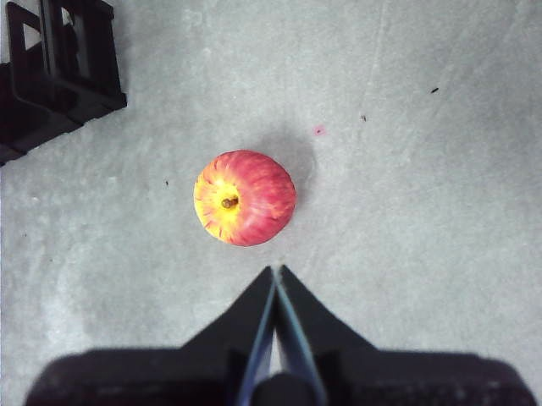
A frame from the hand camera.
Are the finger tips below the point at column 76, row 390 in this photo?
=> No.
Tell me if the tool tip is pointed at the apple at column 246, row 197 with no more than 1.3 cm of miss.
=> no
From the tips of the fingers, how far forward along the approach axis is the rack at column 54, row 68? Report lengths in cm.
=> Still 24.6 cm.
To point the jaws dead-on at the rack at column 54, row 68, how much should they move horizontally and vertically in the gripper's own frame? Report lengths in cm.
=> To line the gripper up with the rack at column 54, row 68 in its own frame, it should move 19.8 cm left and 6.0 cm up.
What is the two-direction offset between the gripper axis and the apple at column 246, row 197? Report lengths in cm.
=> It's 2.1 cm left and 2.1 cm down in the gripper's frame.
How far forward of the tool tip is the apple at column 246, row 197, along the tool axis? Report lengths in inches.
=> About 5.3 in, forward only.
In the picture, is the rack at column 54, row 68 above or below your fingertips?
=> In the picture, the rack at column 54, row 68 is above the fingertips.
